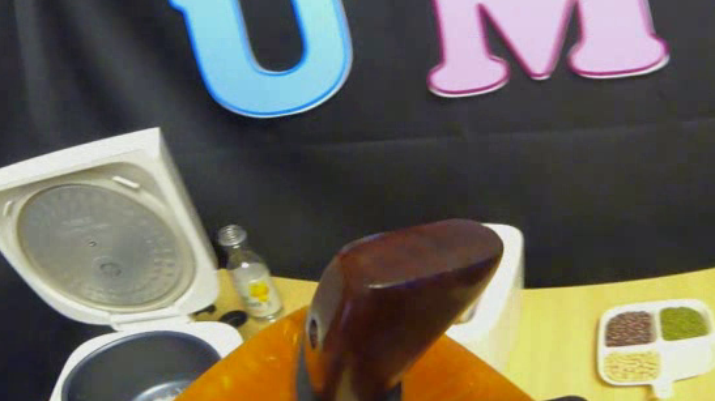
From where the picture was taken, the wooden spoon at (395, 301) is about 0.063 metres away.
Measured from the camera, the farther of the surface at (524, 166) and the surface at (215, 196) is the surface at (215, 196).
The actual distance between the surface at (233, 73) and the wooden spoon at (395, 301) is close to 0.646 metres.
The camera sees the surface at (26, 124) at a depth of 0.727 metres.
